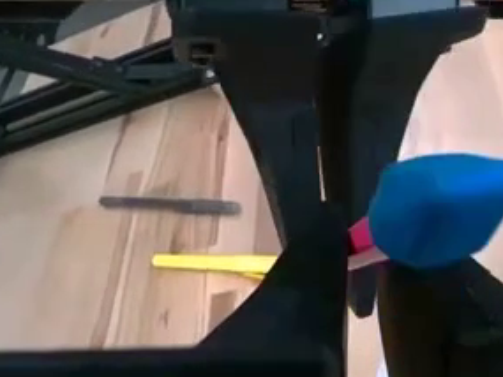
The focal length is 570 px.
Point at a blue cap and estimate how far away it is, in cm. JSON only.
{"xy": [438, 210], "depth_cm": 7.0}
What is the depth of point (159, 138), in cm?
52.2
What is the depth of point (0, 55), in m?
0.514
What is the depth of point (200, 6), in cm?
11.7
